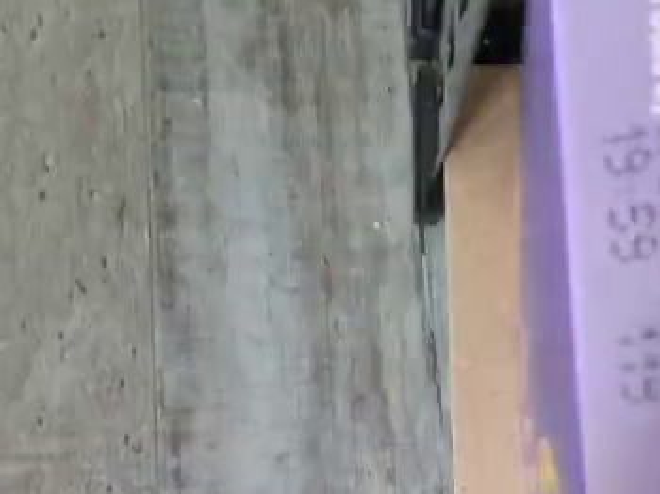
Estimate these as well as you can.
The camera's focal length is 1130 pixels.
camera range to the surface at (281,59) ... 38 cm
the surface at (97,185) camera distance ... 38 cm
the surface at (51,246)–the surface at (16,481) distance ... 7 cm
